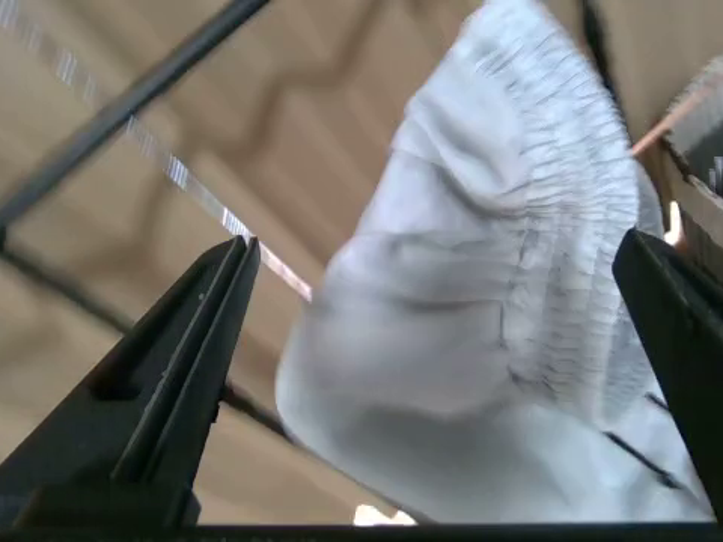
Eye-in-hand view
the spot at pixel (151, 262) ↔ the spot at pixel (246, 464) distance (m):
0.499
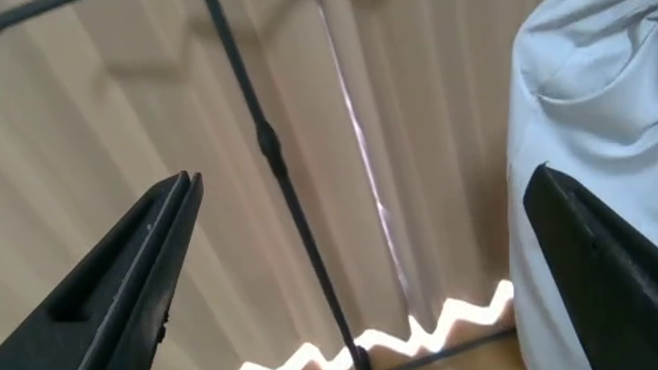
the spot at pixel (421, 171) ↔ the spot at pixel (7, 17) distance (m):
0.813
